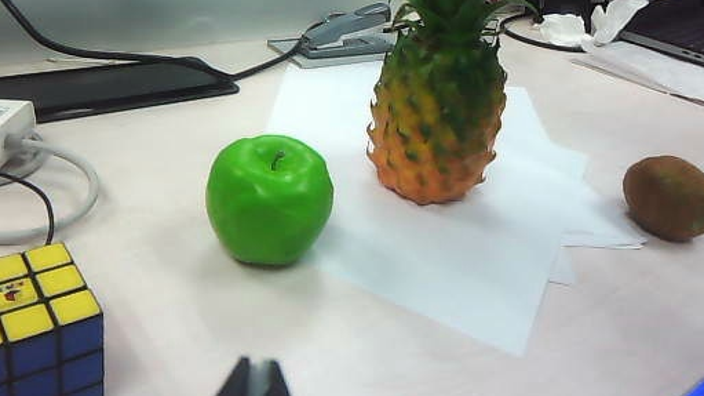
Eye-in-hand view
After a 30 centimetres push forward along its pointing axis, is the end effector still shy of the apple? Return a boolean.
False

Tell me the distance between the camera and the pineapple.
The pineapple has a depth from the camera of 42.9 centimetres.

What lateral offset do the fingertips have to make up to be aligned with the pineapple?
For the fingers to line up with the pineapple, the hand should shift 8.9 centimetres to the right.

